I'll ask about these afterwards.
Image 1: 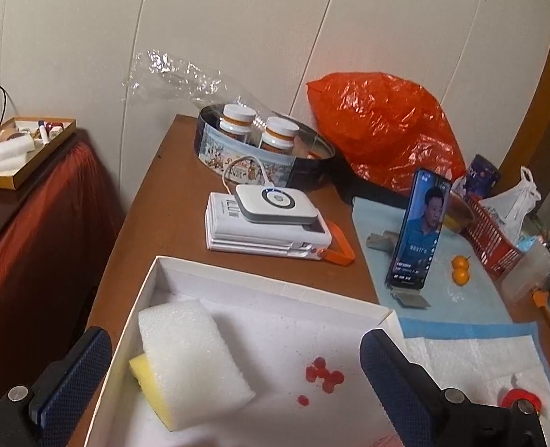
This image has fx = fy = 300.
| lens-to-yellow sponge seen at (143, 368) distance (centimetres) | 17.1 |
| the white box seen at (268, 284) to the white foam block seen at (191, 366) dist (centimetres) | 11.9 |
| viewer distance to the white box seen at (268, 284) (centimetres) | 27.4 |
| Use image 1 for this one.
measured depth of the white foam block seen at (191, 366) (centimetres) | 17.1 |
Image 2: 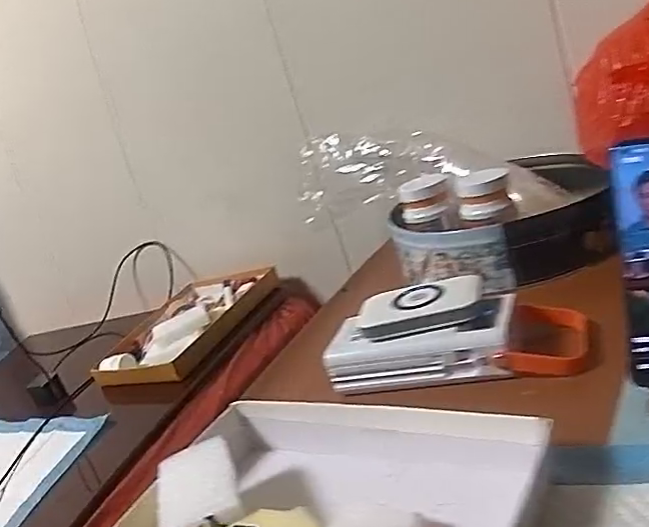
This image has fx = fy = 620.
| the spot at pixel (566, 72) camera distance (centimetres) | 71.8 |
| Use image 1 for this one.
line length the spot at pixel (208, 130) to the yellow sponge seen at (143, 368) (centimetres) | 38.8 |
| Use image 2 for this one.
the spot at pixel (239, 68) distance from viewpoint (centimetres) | 93.4 |
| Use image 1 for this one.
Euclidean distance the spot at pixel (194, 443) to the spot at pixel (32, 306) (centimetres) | 40.0 |
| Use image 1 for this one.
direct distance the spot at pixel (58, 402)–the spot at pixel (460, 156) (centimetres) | 67.5 |
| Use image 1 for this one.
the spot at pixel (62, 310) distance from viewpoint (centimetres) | 48.8 |
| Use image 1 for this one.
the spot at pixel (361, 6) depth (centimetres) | 53.9 |
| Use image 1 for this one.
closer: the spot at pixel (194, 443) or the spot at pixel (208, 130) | spot at pixel (194, 443) |
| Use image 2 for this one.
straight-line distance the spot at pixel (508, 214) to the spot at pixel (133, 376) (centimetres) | 58.4 |
